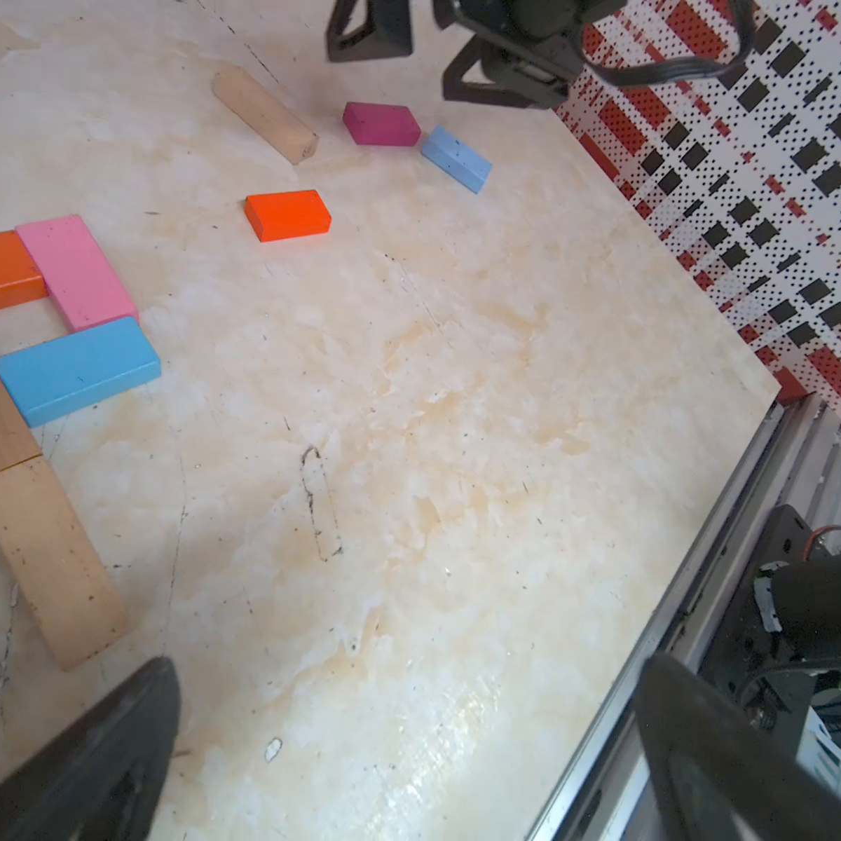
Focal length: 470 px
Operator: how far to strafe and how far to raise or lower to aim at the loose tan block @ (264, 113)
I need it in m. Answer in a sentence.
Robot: Along its own axes, the gripper should go toward the loose tan block @ (264, 113) by 0.100 metres to the left and 0.116 metres up.
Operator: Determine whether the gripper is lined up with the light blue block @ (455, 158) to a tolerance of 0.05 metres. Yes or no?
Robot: No
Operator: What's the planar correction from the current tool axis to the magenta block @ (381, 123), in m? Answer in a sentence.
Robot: To line the gripper up with the magenta block @ (381, 123) in its own frame, it should move 0.021 metres to the left and 0.113 metres up.
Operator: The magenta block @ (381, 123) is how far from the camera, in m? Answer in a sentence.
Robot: The camera is separated from the magenta block @ (381, 123) by 0.385 metres.
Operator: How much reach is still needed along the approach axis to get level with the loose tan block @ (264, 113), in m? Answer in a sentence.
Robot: Along where the gripper points, the separation between its tips and the loose tan block @ (264, 113) is 0.324 metres.
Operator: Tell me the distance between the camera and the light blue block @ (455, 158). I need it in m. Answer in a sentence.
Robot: The distance between the lens and the light blue block @ (455, 158) is 0.408 metres.
